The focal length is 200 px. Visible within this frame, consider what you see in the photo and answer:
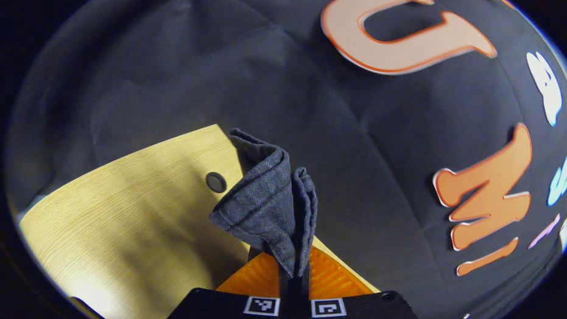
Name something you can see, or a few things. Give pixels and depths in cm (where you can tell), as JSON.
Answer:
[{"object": "black booth wall", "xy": [285, 73], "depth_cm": 40.2}, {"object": "jeans", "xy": [273, 200], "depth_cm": 10.8}, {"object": "light wooden table", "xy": [139, 213]}]

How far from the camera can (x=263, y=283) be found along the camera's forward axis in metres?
0.081

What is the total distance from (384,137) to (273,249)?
34.8 centimetres

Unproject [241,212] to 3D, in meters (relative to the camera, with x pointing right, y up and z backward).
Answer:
(-0.024, -0.033, -0.104)

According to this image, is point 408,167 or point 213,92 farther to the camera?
point 213,92

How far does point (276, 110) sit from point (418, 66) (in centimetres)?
33.3

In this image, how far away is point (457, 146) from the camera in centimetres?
27.2

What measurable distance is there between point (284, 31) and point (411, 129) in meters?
0.369

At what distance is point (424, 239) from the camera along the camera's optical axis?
15.91 inches

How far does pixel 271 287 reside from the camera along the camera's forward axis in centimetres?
7.8

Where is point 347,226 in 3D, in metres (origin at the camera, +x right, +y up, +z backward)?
(0.184, -0.221, -0.514)

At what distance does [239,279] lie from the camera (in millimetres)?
84

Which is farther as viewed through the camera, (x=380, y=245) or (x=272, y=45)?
(x=380, y=245)

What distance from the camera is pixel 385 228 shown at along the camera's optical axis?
1.493 feet

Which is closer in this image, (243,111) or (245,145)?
(245,145)

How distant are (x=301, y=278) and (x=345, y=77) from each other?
38.4cm

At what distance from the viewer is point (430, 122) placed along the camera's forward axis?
0.289 meters

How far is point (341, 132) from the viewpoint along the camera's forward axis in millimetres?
402
